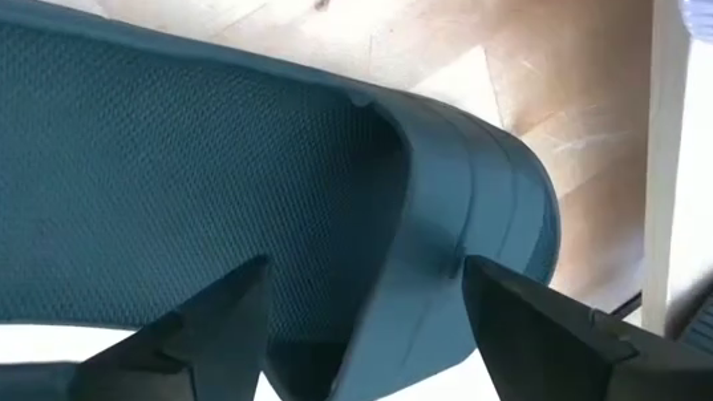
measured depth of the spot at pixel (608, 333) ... 3 inches
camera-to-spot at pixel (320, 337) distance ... 6 inches
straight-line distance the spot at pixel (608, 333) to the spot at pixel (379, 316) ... 2 inches
